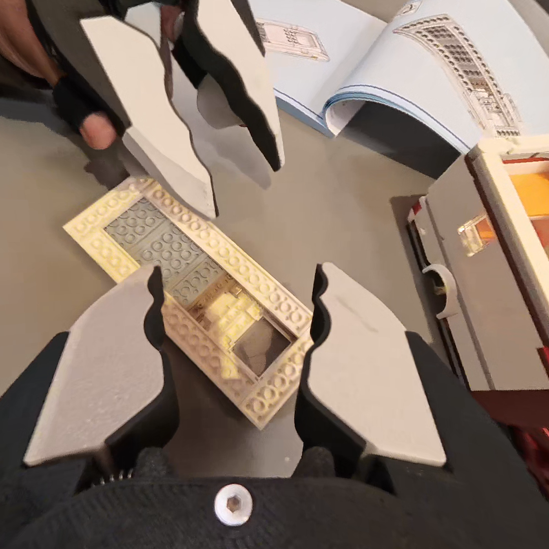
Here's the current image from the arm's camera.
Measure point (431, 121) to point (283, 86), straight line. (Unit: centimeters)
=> It's about 10.9 centimeters.
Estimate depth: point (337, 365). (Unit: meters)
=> Approximately 0.081 meters.
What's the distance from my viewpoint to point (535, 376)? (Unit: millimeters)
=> Its depth is about 143 millimeters.
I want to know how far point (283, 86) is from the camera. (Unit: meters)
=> Estimated at 0.247 meters.
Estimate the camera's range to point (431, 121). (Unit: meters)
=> 0.207 meters from the camera.
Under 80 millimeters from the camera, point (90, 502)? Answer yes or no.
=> yes
